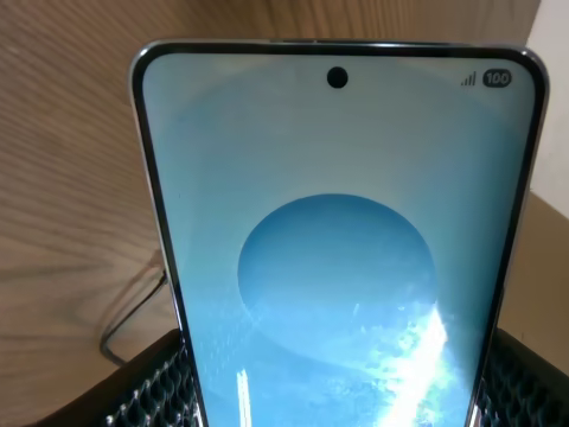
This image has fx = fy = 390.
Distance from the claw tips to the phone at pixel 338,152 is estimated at 2.0in.
